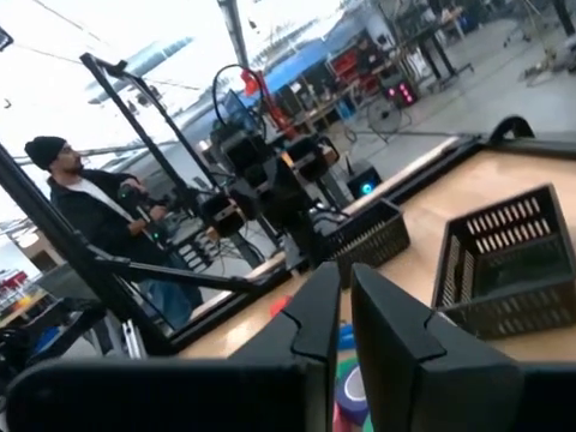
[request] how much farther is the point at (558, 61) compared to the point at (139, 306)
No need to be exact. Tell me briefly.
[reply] Approximately 2.7m.
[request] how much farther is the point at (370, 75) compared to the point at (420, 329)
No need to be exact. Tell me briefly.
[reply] Approximately 4.4m.
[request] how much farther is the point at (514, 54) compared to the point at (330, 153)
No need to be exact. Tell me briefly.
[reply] Approximately 3.6m.
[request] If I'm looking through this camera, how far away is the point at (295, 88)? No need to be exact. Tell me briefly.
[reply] Around 4.4m.
